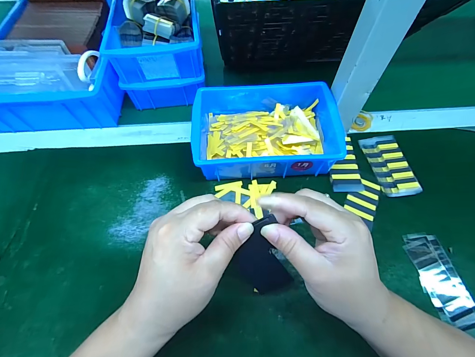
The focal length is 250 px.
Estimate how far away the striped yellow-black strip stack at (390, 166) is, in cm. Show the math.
Endpoints: (374, 136), (406, 196)
Physical size ≈ 10.0 cm
Apparent size = √((406 − 374)² + (196 − 136)²) = 68 px
Depth = focal length × physical size ÷ apparent size = 250 × 10.0 ÷ 68 = 36.8 cm
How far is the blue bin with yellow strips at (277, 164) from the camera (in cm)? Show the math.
Endpoints: (189, 141), (345, 133)
Physical size ≈ 23.2 cm
Apparent size = √((345 − 189)² + (141 − 133)²) = 156 px
Depth = focal length × physical size ÷ apparent size = 250 × 23.2 ÷ 156 = 37.2 cm
